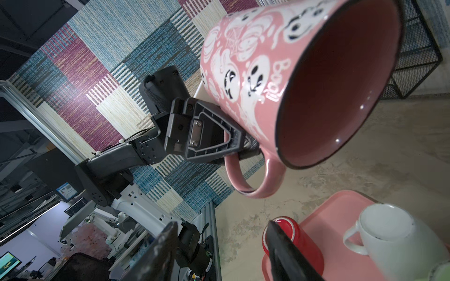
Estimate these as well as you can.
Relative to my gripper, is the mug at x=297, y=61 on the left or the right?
right
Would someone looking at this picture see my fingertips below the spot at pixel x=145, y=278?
no
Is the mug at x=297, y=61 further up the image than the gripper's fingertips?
yes
